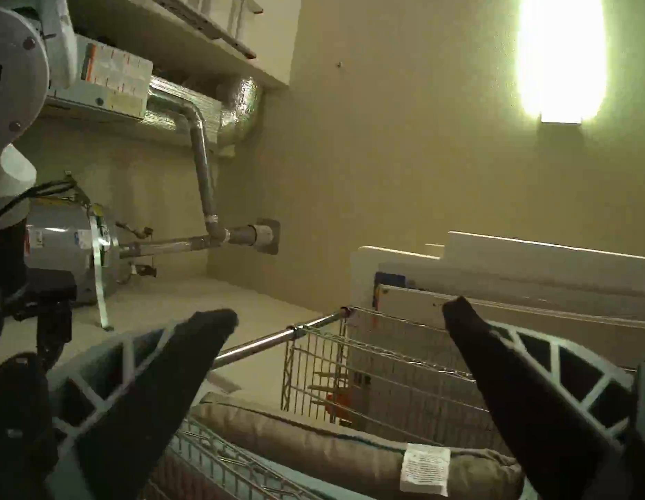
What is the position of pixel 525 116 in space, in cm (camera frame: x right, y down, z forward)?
(116.3, -75.8, 174.3)

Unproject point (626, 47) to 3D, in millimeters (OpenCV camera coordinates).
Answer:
(1678, -1104, 1399)

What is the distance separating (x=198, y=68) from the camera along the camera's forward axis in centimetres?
242.1

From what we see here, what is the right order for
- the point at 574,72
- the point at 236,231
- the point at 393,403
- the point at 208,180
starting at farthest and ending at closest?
the point at 236,231, the point at 208,180, the point at 574,72, the point at 393,403

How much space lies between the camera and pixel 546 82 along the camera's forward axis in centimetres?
166.3

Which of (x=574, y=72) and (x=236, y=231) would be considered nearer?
(x=574, y=72)

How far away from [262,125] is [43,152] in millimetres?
1635

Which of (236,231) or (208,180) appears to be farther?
(236,231)

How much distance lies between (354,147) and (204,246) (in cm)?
133.5

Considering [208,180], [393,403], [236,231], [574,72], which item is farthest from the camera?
[236,231]

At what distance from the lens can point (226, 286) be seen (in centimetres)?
292.0

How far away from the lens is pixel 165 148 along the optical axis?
103.61 inches

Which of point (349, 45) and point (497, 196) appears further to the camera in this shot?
point (349, 45)

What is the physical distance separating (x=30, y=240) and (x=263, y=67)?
6.302ft

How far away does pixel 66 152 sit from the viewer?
6.673ft

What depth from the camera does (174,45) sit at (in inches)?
81.32

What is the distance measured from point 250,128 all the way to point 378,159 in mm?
1202

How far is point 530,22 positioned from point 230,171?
8.450 ft

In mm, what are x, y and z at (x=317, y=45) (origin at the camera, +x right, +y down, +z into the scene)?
(-52, -1644, 2530)

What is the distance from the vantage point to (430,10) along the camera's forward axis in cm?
201.8

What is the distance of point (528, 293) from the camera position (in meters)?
0.777

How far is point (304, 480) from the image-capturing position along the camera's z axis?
0.378 meters

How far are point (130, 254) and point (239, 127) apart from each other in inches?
50.35
